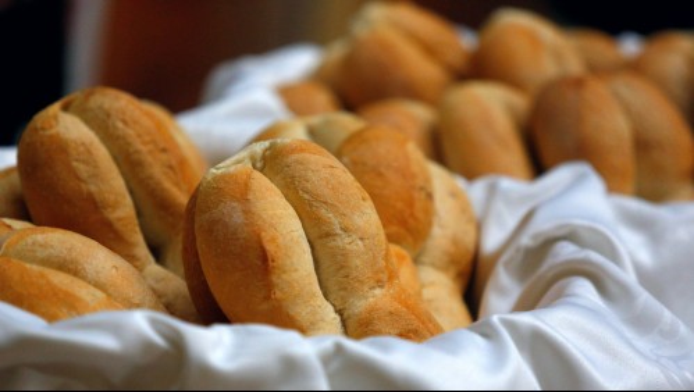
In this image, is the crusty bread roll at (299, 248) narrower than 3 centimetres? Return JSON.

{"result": false}

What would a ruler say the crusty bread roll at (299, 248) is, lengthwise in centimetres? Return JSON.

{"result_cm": 11.0}

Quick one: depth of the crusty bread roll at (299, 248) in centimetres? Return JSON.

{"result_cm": 53.8}

